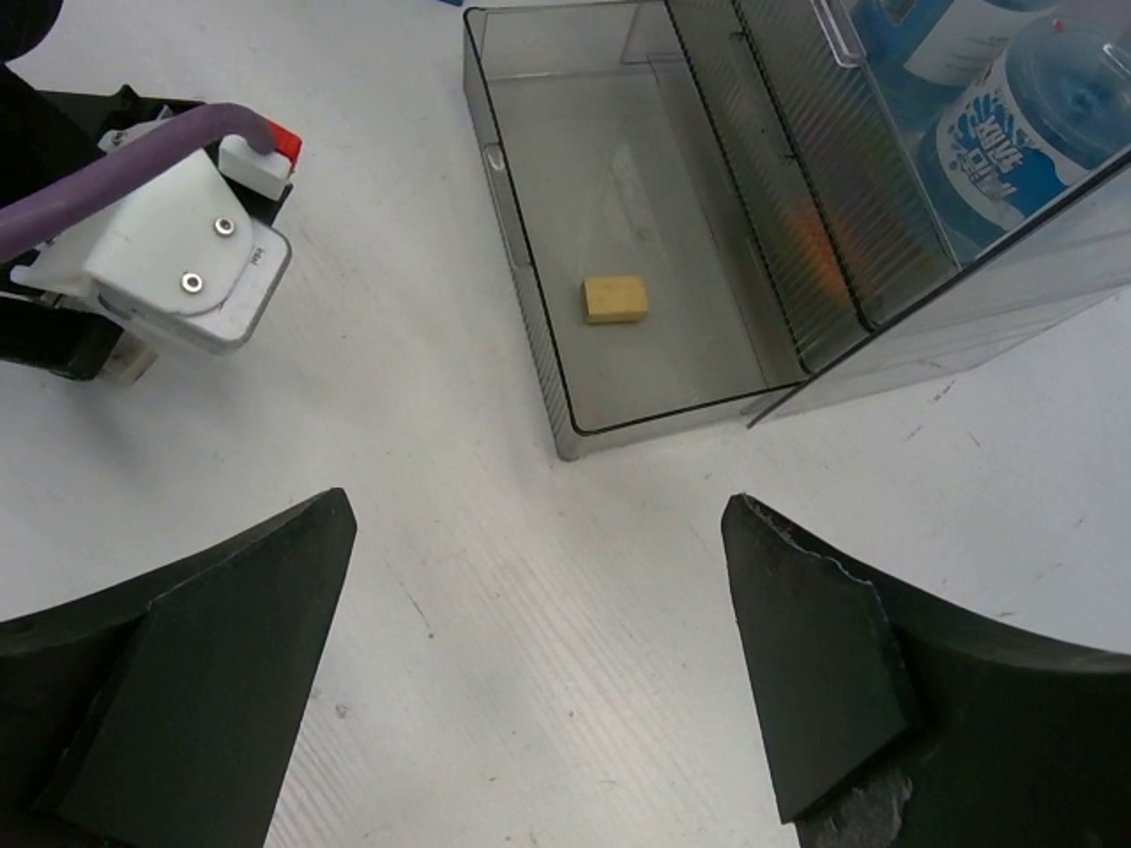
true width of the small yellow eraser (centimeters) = 3.4
